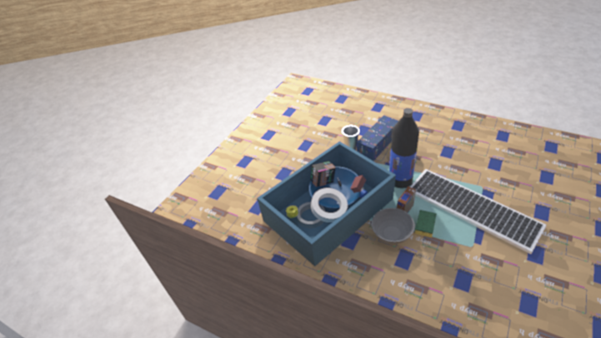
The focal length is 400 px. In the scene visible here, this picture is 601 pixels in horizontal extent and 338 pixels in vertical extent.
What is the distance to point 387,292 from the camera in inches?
44.80

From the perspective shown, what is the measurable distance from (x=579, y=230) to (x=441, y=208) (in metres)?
0.43

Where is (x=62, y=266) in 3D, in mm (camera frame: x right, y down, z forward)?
(-1227, 509, 2150)

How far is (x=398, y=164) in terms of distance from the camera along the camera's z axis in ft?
4.42

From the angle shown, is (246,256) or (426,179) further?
(426,179)

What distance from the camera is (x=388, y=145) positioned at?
1.59 metres

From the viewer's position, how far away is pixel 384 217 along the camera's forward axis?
130.5 centimetres

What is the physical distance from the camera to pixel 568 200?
1.30 meters

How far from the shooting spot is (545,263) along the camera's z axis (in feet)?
3.76

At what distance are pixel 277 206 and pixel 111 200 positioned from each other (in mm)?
515

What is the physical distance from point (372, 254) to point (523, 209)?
0.54 meters

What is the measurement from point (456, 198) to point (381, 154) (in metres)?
0.35

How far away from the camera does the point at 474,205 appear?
130.9cm

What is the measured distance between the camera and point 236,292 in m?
1.28

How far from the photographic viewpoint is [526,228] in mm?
1224

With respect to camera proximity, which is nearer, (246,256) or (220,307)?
(246,256)

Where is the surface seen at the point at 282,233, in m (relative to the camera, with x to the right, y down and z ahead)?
(-0.058, 0.209, 1.293)

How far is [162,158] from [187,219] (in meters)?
1.41

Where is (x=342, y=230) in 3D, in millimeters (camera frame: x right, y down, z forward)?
(130, 191, 1232)

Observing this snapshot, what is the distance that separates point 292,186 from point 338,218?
24.4 cm
